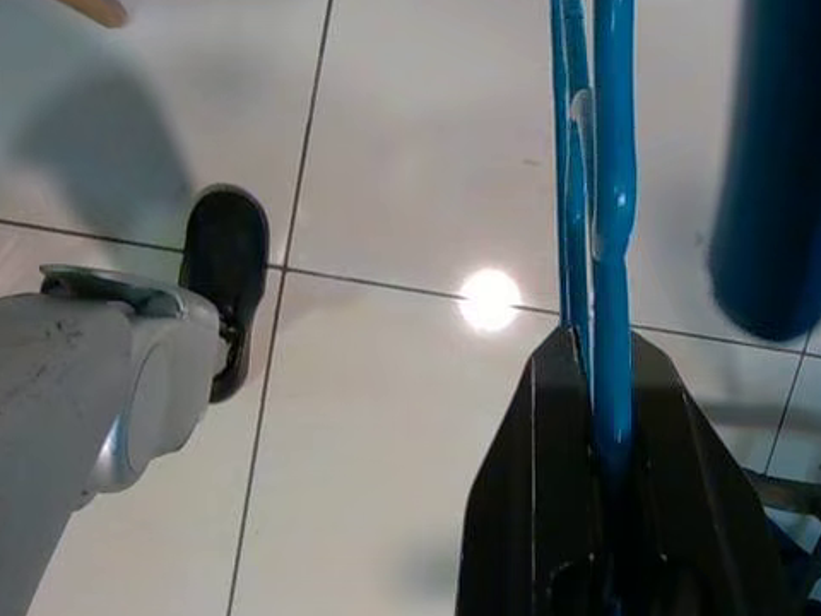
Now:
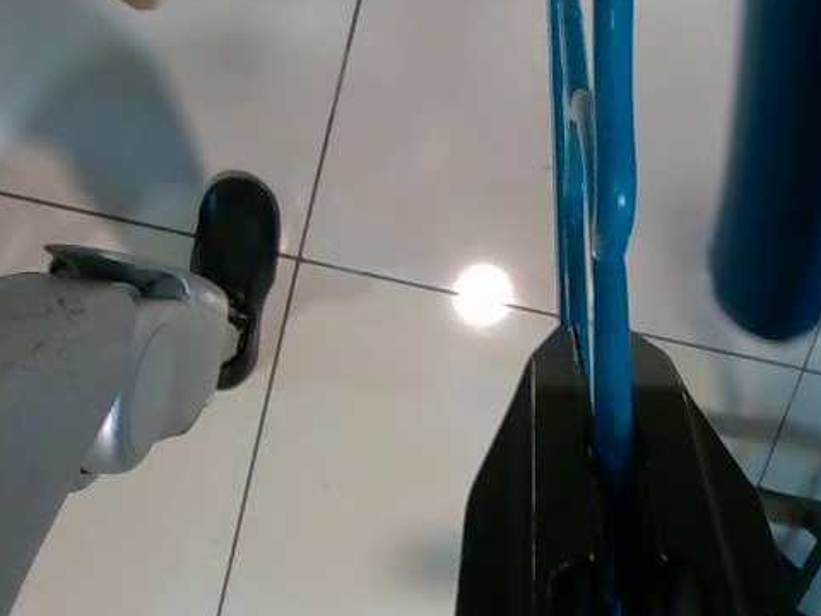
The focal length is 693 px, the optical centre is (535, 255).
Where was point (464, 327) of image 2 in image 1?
[459, 329]
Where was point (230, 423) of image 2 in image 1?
[224, 436]
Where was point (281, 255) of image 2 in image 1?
[270, 266]
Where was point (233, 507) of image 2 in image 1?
[239, 520]
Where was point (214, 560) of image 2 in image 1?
[223, 573]
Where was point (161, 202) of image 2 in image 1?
[149, 220]
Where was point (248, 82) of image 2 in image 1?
[229, 95]
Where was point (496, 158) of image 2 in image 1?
[482, 158]
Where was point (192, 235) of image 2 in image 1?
[181, 251]
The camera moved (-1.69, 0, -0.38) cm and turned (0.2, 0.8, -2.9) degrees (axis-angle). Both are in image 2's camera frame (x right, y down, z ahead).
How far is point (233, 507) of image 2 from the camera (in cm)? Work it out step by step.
In image 1: (239, 520)
Lens distortion: small
Corrected for the turn = (239, 520) rotated by (-0.2, -0.8, 2.9) degrees = (214, 509)
Parallax in x = 214 - 233 = -19 px
Pixels from centre = 214 - 535 = -321 px
Depth = (focal length * move right - pixels from centre * move ahead) / parallax = (693 * (-1.69) - (-321) * (-0.38)) / (-19) = (-1171.17 - 121.98) / (-19) = -1293.15 / (-19) = 68.1 cm
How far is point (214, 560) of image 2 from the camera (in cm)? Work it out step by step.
In image 1: (223, 573)
Lens distortion: small
Corrected for the turn = (223, 573) rotated by (-0.2, -0.8, 2.9) degrees = (195, 561)
Parallax in x = 195 - 214 = -19 px
Pixels from centre = 195 - 535 = -340 px
Depth = (focal length * move right - pixels from centre * move ahead) / parallax = (693 * (-1.69) - (-340) * (-0.38)) / (-19) = (-1171.17 - 129.2) / (-19) = -1300.37 / (-19) = 68.4 cm
